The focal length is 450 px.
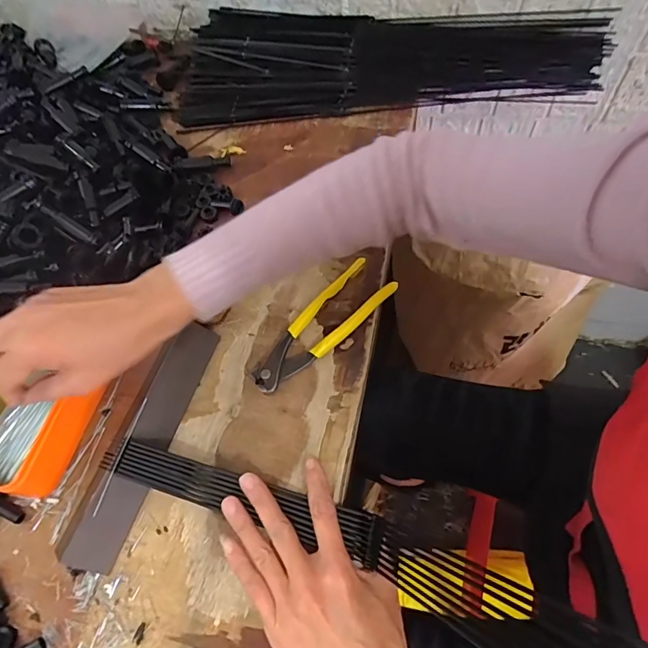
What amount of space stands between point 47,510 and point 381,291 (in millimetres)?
353

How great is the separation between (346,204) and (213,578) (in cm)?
31.1

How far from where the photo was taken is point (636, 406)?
273 mm

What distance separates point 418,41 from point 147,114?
363 mm

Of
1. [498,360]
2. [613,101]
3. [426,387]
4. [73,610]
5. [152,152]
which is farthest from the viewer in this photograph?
[498,360]

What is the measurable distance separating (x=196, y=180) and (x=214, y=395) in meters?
0.264

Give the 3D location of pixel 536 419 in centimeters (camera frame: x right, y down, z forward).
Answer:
(21.4, 9.6, 44.9)

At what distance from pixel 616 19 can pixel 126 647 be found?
0.815 m

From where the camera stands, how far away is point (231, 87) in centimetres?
58.6

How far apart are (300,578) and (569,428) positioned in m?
0.289

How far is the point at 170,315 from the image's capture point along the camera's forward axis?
32.7 cm

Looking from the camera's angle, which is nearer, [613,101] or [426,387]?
[426,387]

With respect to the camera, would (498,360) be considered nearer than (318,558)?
No

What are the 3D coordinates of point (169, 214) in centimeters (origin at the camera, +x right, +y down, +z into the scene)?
(-17.8, -12.6, 51.3)

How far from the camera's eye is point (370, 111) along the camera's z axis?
55.8 cm

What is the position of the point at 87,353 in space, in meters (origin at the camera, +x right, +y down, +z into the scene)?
(-0.167, 0.021, 0.315)

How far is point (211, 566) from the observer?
1.161 ft

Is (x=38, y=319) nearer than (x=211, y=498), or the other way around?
(x=38, y=319)

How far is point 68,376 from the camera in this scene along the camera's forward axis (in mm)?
324

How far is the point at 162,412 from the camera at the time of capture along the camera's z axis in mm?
400

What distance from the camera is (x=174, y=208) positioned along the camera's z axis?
1.684ft

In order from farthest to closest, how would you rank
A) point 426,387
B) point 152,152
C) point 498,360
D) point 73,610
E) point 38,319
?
1. point 498,360
2. point 152,152
3. point 426,387
4. point 73,610
5. point 38,319

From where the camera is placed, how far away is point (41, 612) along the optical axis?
347 millimetres
